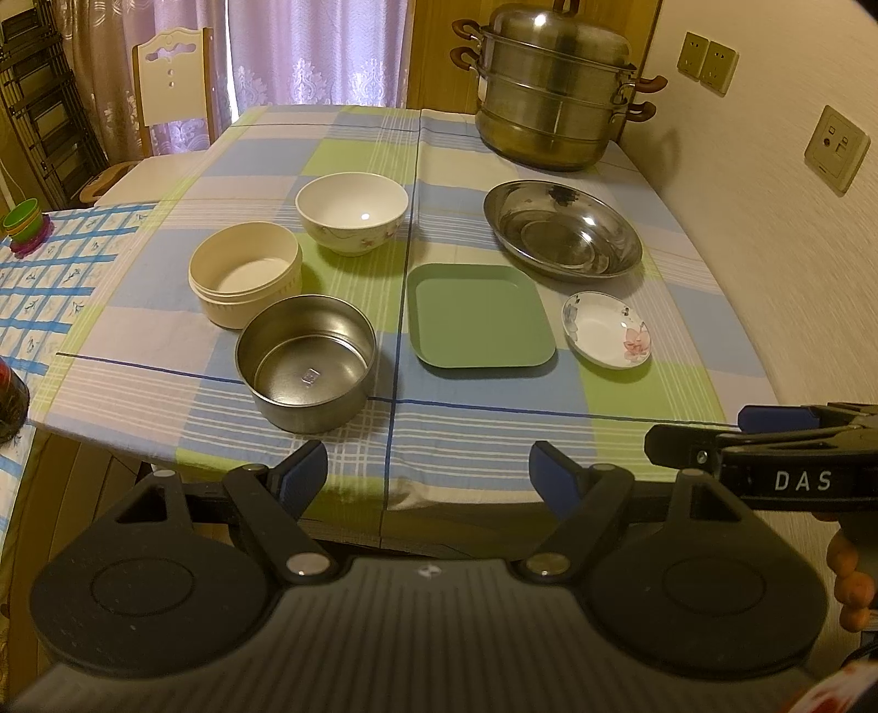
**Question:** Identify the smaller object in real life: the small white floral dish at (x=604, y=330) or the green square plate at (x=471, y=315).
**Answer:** The small white floral dish.

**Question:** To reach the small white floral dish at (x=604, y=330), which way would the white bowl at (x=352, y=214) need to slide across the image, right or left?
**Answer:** Right.

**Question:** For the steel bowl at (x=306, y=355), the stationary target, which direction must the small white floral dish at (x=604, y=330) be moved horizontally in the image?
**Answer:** Left.

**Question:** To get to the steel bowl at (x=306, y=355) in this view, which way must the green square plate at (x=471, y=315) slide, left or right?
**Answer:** Left.

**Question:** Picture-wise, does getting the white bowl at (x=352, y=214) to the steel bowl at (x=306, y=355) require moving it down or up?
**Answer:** Down.

